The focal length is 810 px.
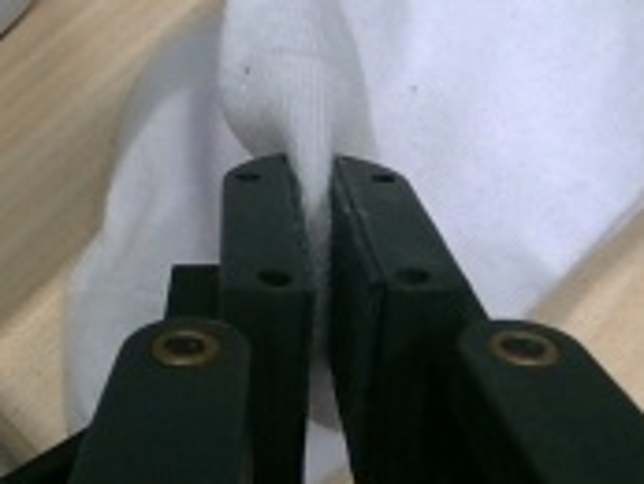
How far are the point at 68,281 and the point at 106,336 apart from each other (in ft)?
0.061

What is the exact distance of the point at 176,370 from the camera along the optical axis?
7.0 cm

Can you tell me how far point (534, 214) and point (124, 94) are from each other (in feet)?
0.259

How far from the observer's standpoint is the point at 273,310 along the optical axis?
0.266 ft

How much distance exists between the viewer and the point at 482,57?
0.499ft

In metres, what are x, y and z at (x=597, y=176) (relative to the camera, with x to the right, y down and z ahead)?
(0.047, -0.011, 0.145)

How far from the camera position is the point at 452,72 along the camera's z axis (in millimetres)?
149

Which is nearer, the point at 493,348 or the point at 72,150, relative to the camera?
the point at 493,348

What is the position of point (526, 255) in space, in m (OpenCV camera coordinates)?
(0.034, 0.002, 0.138)

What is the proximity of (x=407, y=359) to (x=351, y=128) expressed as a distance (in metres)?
0.054

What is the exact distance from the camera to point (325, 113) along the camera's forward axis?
0.118 metres

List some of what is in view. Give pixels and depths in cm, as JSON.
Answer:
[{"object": "sock", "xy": [582, 20], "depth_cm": 15.9}]

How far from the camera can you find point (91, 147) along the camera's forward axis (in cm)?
14.9

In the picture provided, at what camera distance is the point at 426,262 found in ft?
0.284

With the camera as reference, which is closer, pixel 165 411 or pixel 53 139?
pixel 165 411

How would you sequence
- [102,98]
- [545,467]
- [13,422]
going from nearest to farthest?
1. [545,467]
2. [13,422]
3. [102,98]

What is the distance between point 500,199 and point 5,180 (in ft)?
0.290

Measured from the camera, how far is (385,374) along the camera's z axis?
0.274 ft
